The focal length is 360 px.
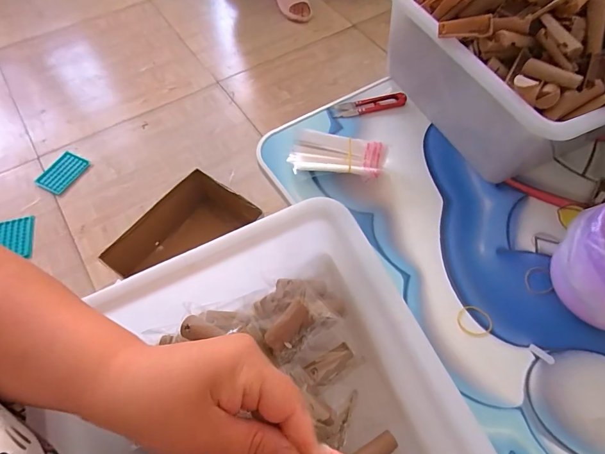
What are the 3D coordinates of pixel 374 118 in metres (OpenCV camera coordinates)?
(0.094, -0.142, 0.478)

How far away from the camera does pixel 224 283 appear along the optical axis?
359 millimetres

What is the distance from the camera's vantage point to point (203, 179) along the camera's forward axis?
35.80 inches

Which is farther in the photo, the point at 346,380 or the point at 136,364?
the point at 346,380

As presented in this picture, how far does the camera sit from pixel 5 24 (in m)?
1.469

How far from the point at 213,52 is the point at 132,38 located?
0.315 meters

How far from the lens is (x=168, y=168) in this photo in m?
1.078

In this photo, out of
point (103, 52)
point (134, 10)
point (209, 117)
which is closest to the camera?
point (209, 117)

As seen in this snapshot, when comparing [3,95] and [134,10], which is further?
[134,10]

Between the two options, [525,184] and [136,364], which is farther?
[525,184]

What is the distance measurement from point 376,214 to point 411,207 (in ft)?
0.133

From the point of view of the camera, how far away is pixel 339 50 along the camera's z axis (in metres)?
1.427

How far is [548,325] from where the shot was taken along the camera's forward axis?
35.1 cm

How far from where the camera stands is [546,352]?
1.106 ft

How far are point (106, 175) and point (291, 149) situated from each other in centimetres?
85.3

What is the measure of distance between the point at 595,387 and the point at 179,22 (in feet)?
5.729

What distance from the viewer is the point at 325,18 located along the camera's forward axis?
1.523 meters

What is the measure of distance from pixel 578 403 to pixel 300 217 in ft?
0.964

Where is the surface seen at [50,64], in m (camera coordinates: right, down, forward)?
(-0.919, -0.592, 1.330)

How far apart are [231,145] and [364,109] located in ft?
2.454

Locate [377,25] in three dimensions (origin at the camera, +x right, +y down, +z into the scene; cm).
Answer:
(32.0, -85.7, 155.2)

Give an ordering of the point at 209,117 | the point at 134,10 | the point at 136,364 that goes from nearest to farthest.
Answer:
the point at 136,364 < the point at 209,117 < the point at 134,10

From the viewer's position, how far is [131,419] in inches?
7.80
